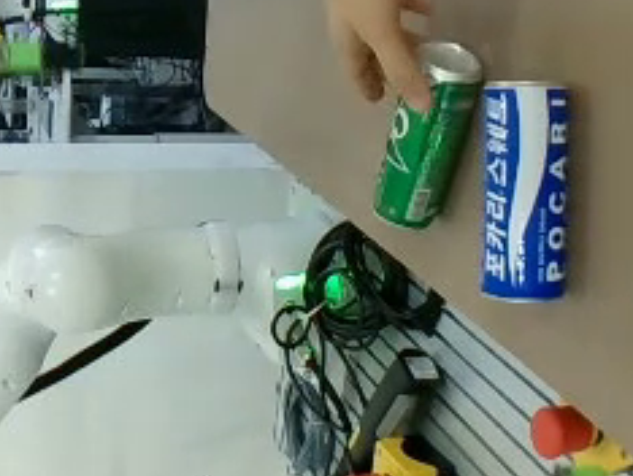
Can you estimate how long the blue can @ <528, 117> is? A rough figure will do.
5 inches
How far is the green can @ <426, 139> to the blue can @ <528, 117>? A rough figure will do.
5 inches
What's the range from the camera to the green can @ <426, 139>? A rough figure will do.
27 inches
